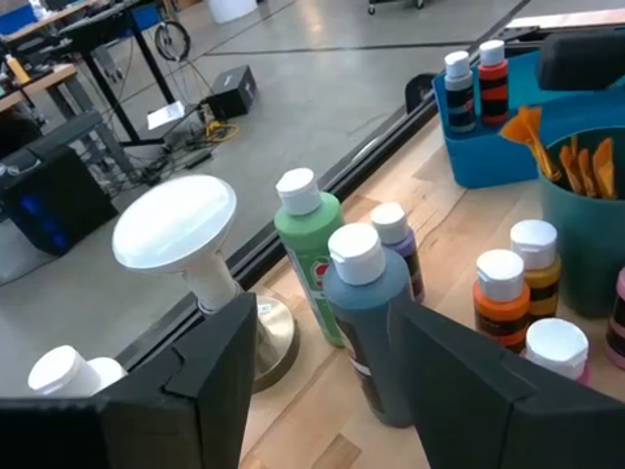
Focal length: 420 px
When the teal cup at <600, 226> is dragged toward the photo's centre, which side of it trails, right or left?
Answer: right
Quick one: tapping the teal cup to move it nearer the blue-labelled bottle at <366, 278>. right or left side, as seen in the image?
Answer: right
